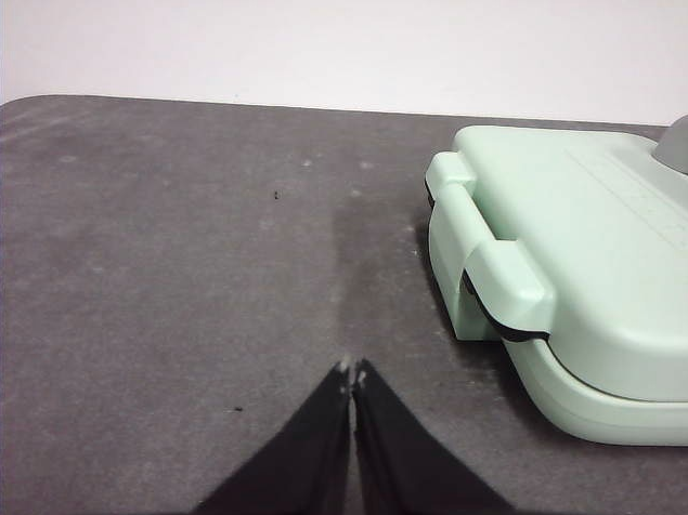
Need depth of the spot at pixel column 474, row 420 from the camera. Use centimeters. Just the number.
25.5
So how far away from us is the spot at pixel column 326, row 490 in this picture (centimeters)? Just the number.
8.4
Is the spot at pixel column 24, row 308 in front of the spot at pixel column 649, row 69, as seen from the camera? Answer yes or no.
Yes
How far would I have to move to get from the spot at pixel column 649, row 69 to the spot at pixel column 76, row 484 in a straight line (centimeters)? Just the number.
81.6
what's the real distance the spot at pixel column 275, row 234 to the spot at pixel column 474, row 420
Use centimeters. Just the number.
21.5
